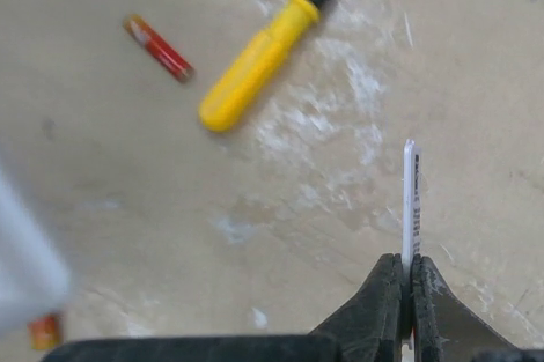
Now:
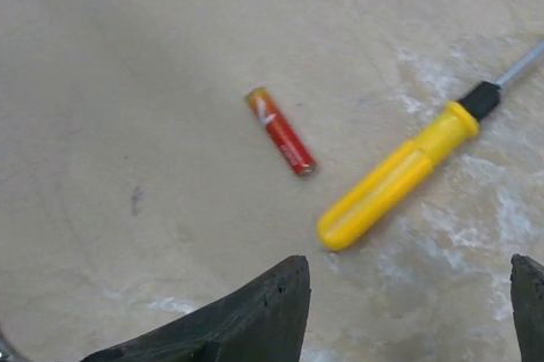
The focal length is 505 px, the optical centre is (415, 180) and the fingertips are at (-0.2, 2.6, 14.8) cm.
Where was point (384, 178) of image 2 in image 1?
[245, 63]
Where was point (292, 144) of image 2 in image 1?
[168, 54]
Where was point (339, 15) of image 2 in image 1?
out of view
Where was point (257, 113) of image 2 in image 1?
[133, 34]
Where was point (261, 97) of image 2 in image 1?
[134, 21]
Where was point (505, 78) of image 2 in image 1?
out of view
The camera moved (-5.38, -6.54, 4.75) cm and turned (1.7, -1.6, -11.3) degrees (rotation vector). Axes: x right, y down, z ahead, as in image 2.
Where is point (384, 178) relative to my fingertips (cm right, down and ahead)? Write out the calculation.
Same point in image 1: (245, 63)
Lens distortion: small
Without the rotation = (245, 63) rotated by (-1.7, 1.6, 11.3) degrees = (286, 50)
Disparity in y = 50 - 178 = -128 px
Pixels from centre = 50 - 180 = -130 px
Depth = (focal length × move down - pixels from centre × move ahead) / disparity = (505 × (-6.54) - (-130) × 4.75) / (-128) = (-3302.7 - (-617.5)) / (-128) = -2685.2 / (-128) = 21.0 cm
Right of the camera = (x - centre x) × depth / focal length = (384 - 415) × 21.0 / 505 = -1.3 cm
Down from the camera = (y - centre y) × depth / focal length = (178 - 180) × 21.0 / 505 = -0.1 cm
Offset = (right, down, depth) - fingertips = (-1.3, -0.1, 21.0) - (-0.2, 2.6, 14.8) = (-1.1, -2.7, 6.2) cm
Is that point where the fingertips would close? no
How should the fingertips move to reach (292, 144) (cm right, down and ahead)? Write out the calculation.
Same point in image 1: (168, 54)
Lens distortion: small
Without the rotation = (168, 54) rotated by (-1.7, 1.6, 11.3) degrees = (214, 28)
Disparity in y = 28 - 144 = -116 px
Pixels from centre = 28 - 180 = -152 px
Depth = (focal length × move down - pixels from centre × move ahead) / disparity = (505 × (-6.54) - (-152) × 4.75) / (-116) = (-3302.7 - (-722)) / (-116) = -2580.7 / (-116) = 22.2 cm
Right of the camera = (x - centre x) × depth / focal length = (292 - 415) × 22.2 / 505 = -5.4 cm
Down from the camera = (y - centre y) × depth / focal length = (144 - 180) × 22.2 / 505 = -1.6 cm
Offset = (right, down, depth) - fingertips = (-5.4, -1.6, 22.2) - (-0.2, 2.6, 14.8) = (-5.2, -4.2, 7.4) cm
Is that point where the fingertips would close? no
